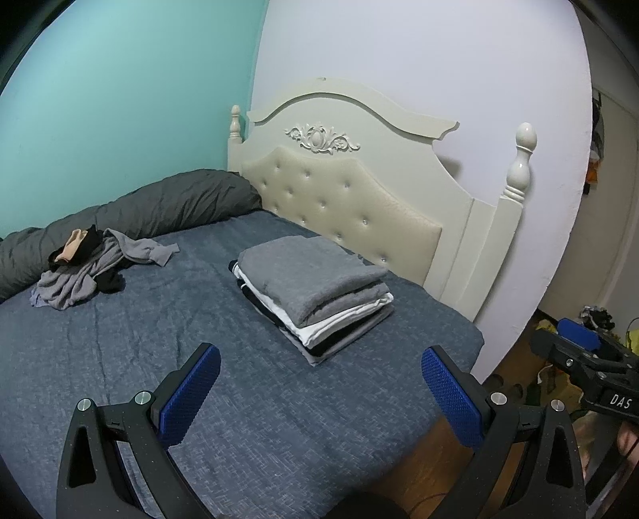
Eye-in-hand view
<question>Do you see a rolled dark grey duvet anywhere? Yes or no?</question>
<answer>yes</answer>
<question>Please estimate how far point (217, 411) lies from the blue-grey textured bedspread at (160, 339). [cm] Roughly is fine. Reply in plain English.</question>
<answer>I get 25 cm.</answer>
